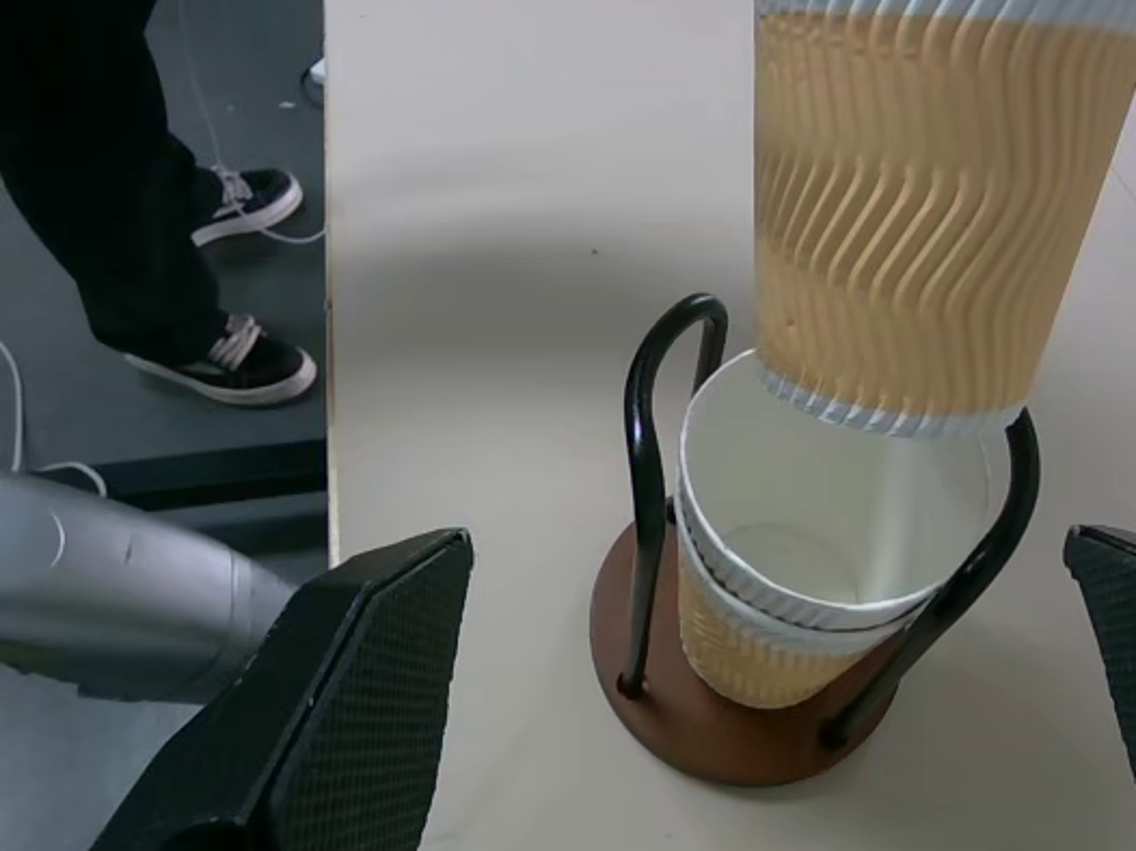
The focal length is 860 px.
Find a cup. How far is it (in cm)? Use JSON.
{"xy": [942, 91], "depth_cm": 11.5}
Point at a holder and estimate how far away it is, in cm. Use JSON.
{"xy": [726, 744], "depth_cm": 26.2}
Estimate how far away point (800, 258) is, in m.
0.14
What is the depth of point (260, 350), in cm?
122.6
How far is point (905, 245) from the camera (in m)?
0.13
